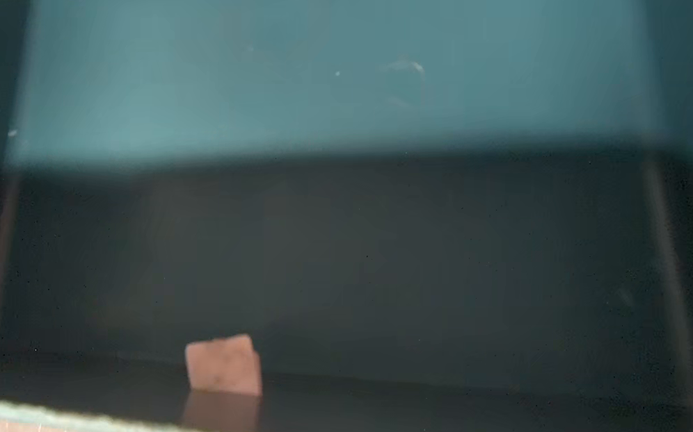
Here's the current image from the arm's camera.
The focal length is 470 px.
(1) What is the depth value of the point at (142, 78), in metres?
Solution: About 0.127 metres
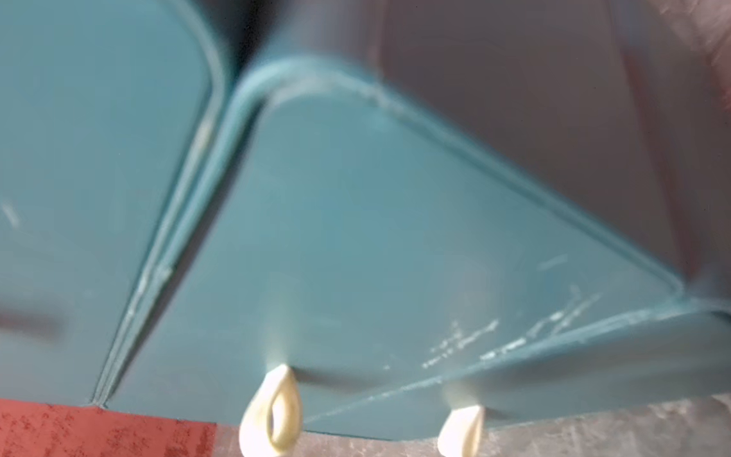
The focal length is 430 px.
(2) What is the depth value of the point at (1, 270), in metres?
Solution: About 0.074 metres
